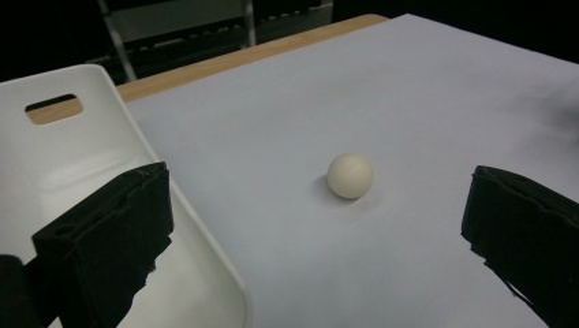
Compared to 80 mm, is the ball wider?
[A] Yes
[B] No
[B]
What's the distance between the ball at (350,176) and the tray at (82,144)?
[A] 119 mm
[B] 255 mm
[C] 56 mm
[D] 546 mm
[B]
